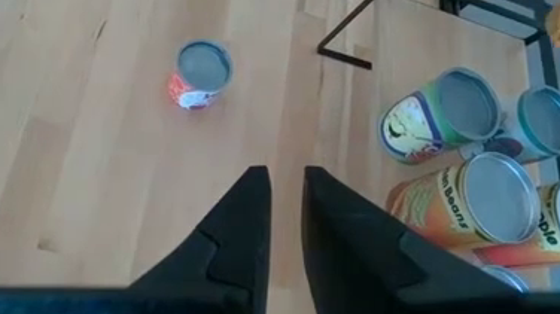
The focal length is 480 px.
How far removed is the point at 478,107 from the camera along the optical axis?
0.418m

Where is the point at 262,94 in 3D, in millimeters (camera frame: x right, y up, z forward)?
(-23, 81, 608)

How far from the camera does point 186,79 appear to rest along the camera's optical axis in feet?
1.670

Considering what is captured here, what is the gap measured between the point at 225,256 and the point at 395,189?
407 mm

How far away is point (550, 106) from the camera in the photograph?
454 millimetres

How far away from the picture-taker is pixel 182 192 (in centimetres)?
53.3

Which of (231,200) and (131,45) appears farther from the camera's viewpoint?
(131,45)

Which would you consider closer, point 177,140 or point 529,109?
point 529,109

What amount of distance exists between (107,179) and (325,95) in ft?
0.993

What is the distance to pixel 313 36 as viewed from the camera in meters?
0.664

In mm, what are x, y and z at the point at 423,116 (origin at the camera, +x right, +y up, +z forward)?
(121, 35, 419)

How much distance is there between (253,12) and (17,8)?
29.9 centimetres

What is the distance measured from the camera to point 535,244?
415mm

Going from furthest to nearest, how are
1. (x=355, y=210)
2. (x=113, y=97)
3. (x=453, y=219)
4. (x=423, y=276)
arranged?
(x=113, y=97) > (x=453, y=219) > (x=355, y=210) > (x=423, y=276)

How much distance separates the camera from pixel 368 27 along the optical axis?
2.318 ft

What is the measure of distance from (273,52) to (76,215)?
32.1 centimetres

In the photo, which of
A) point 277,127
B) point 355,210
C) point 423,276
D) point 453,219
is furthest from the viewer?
point 277,127

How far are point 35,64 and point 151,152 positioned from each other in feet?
0.540

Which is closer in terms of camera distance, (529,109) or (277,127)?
(529,109)

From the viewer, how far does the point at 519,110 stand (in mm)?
442

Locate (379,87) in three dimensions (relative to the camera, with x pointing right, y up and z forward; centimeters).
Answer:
(9.8, 7.1, 48.8)

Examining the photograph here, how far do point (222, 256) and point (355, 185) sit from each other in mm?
568

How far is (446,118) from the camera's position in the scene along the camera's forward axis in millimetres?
404
